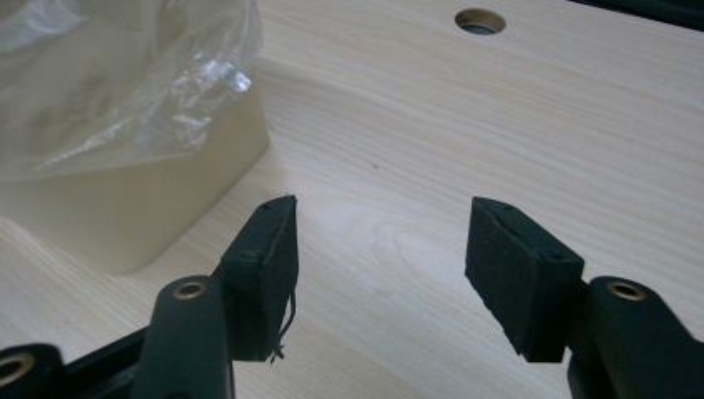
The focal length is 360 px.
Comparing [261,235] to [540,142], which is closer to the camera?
[261,235]

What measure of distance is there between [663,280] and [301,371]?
0.204 m

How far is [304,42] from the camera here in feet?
1.102

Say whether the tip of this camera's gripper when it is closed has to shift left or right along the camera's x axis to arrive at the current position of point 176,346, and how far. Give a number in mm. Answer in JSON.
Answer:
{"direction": "left", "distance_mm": 35}

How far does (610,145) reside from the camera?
0.259 metres

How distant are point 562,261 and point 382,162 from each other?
0.619ft

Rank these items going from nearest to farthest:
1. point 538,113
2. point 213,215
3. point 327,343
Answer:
point 327,343 → point 213,215 → point 538,113

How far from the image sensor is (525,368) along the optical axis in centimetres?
17.6

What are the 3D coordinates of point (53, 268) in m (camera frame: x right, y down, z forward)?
(-0.174, 0.040, 0.209)

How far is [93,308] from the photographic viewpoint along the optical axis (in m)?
0.195

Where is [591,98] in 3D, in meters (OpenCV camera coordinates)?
(0.193, -0.080, 0.287)

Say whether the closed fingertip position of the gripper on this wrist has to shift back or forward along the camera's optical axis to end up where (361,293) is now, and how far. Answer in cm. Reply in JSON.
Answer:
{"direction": "forward", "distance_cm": 8.6}

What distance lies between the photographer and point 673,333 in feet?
0.183

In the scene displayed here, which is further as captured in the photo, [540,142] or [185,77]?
[540,142]

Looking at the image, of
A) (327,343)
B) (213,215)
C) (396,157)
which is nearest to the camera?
(327,343)

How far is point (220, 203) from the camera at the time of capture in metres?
0.233

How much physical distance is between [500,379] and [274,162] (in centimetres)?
18.7

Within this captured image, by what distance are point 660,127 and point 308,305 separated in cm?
28.8

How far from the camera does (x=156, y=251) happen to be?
0.207m

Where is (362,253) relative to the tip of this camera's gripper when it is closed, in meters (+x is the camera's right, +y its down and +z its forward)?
(-0.002, 0.025, 0.100)

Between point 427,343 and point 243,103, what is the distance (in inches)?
6.65

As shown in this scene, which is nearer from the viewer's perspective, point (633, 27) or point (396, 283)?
point (396, 283)

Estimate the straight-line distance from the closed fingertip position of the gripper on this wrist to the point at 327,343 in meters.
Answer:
0.100

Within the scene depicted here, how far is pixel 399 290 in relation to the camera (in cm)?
19.9

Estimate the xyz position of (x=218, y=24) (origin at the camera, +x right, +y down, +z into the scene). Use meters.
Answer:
(-0.060, -0.080, 0.163)

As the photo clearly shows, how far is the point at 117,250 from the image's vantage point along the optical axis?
18.6cm

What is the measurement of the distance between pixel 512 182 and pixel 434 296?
0.328 feet
